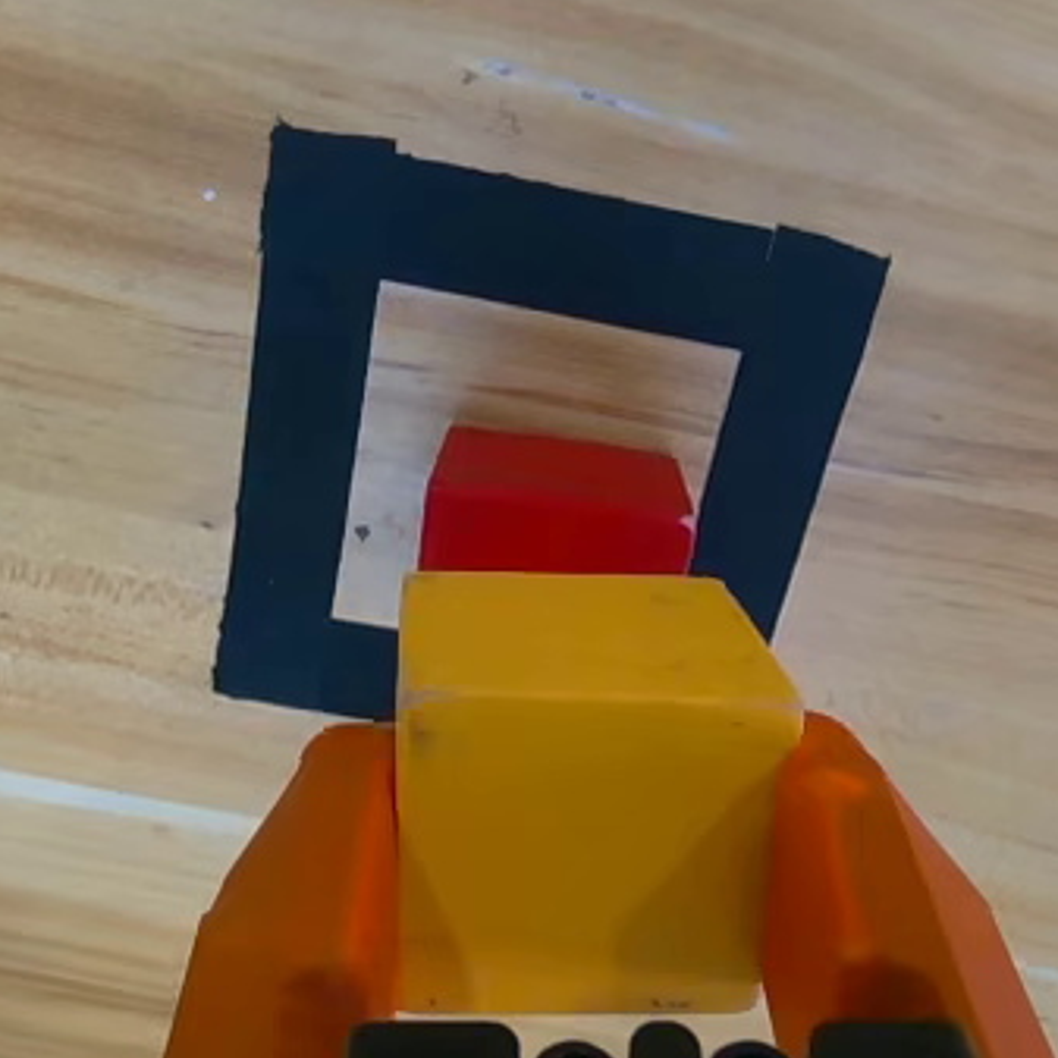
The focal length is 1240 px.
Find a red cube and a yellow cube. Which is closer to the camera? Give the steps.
Red cube: pixel (557, 500), depth ≈ 18.4 cm
Yellow cube: pixel (585, 802), depth ≈ 12.8 cm
Depths: 12.8 < 18.4
Closer to the camera: yellow cube
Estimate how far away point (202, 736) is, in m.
0.244
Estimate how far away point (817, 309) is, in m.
0.206
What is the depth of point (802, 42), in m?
0.189
